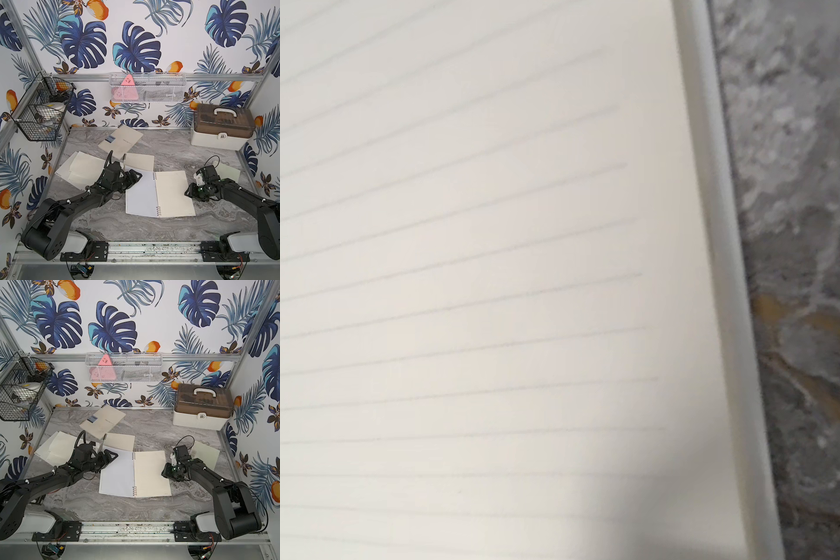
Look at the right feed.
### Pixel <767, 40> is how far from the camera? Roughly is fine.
9 centimeters

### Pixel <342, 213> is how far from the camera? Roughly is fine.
14 centimeters

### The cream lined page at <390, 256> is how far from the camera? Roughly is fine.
13 centimeters

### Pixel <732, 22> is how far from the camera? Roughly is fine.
9 centimeters

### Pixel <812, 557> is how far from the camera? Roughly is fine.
9 centimeters

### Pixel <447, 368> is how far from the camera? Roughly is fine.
13 centimeters

